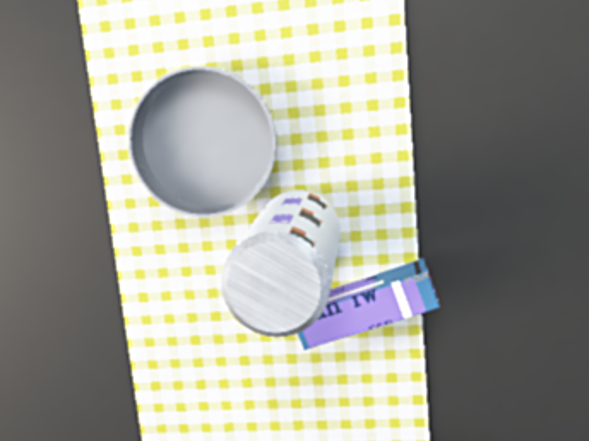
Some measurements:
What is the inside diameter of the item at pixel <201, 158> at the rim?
0.089m

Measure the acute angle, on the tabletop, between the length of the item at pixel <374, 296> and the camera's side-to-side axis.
21 degrees

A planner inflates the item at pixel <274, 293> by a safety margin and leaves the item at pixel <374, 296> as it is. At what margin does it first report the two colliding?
0.018m

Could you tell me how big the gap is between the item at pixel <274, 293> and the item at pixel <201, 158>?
0.010m

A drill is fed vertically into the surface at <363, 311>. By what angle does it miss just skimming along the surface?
90 degrees

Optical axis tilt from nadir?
13 degrees

